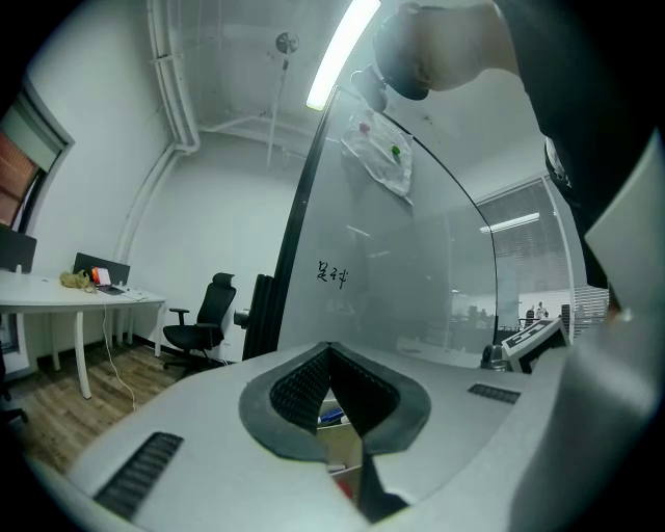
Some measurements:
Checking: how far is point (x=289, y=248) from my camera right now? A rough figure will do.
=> 0.2 m.
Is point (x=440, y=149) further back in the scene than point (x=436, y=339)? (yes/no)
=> Yes.
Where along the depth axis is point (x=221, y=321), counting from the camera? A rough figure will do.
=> 1.5 m.
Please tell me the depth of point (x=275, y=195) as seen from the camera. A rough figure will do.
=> 2.2 m.
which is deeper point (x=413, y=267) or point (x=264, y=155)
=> Point (x=264, y=155).
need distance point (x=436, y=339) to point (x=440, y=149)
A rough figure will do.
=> 2.9 m.
